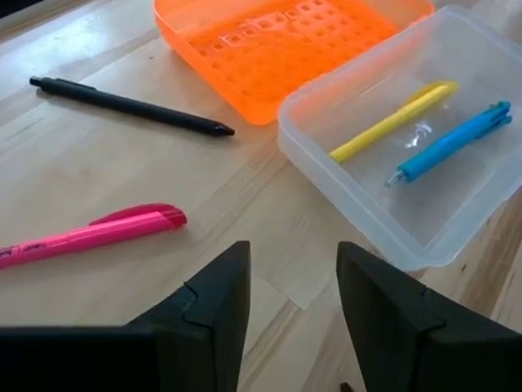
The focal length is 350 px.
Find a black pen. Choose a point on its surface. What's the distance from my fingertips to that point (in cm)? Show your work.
Where the fingertips would meet: pixel (299, 260), depth ~ 11.0 cm
Black pen: pixel (128, 106), depth ~ 24.0 cm
Ahead = object depth - fingertip depth = 24.0 - 11.0 = 13.0 cm
Right of the fingertips ~ -10.5 cm
Down from the fingertips ~ -8.3 cm
Distance = sqrt(ahead**2 + right**2 + down**2) = sqrt(13.0**2 + (-10.5)**2 + (-8.3)**2) = 18.7 cm
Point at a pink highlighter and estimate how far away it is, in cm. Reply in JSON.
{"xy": [59, 242], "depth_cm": 18.6}
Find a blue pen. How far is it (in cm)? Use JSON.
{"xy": [450, 142], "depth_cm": 25.5}
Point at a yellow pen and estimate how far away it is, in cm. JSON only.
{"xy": [393, 120], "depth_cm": 26.2}
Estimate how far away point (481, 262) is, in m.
0.22
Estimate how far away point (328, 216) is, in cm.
22.6
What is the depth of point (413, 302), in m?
0.07
